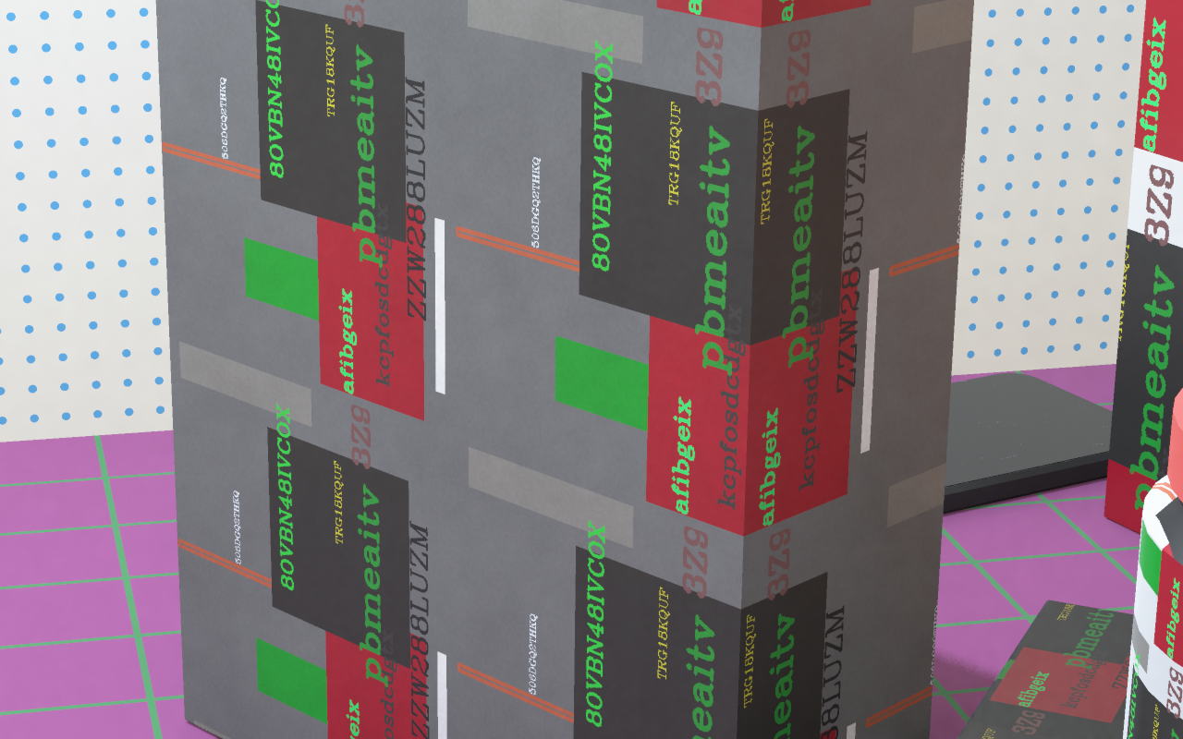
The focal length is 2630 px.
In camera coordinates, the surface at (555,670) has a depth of 0.522 m.
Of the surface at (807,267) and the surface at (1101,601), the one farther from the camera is the surface at (1101,601).
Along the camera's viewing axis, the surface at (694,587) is 0.490 m out.
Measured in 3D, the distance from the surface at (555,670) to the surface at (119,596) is 0.203 m.
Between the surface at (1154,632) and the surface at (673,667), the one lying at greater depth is the surface at (673,667).
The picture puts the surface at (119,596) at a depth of 0.688 m.
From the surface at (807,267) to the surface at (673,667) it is 0.082 m.
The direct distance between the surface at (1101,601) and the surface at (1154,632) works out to 0.277 m.
